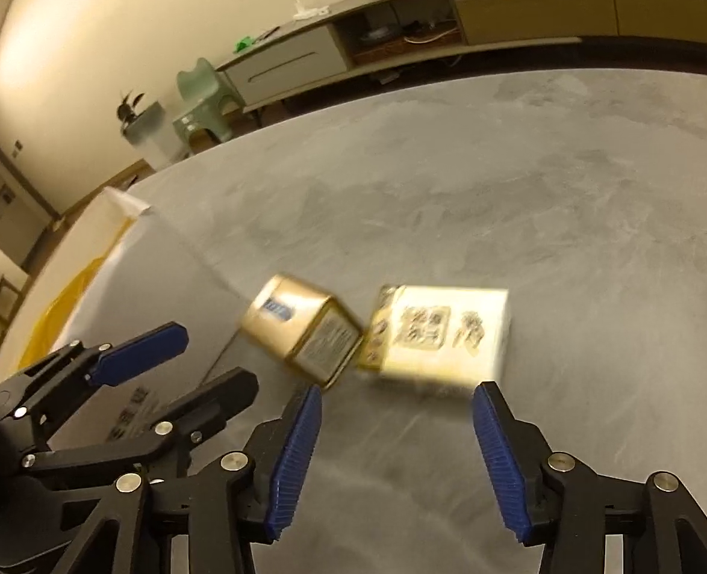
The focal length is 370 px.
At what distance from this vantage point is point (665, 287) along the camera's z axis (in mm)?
157

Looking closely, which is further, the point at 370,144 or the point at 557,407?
the point at 370,144

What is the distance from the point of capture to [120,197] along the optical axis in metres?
0.278

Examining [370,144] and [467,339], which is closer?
[467,339]

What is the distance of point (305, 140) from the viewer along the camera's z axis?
0.442 m

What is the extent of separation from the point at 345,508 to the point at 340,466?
0.080 ft

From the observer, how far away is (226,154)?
54.8 cm

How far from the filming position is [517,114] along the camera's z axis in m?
0.300

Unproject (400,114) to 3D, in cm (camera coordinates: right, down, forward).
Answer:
(4.8, -19.3, 38.2)

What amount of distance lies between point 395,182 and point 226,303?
6.77 inches

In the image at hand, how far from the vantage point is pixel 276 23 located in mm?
1522

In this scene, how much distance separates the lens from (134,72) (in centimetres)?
193.1

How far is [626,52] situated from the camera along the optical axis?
2.998 feet

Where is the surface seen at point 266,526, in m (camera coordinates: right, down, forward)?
(-0.019, 0.049, 0.064)

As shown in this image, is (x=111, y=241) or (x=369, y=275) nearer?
(x=369, y=275)

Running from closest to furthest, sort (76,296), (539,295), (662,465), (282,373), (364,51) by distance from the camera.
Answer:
1. (662,465)
2. (539,295)
3. (282,373)
4. (76,296)
5. (364,51)

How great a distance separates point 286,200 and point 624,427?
347mm

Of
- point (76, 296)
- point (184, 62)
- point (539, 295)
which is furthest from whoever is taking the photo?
point (184, 62)

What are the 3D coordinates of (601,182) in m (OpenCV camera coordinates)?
(0.176, -0.077, 0.216)

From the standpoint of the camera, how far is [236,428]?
23.4cm

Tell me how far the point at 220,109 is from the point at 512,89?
1.917 m

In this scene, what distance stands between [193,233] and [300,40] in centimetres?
128.3

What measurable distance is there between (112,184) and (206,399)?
3.991 m
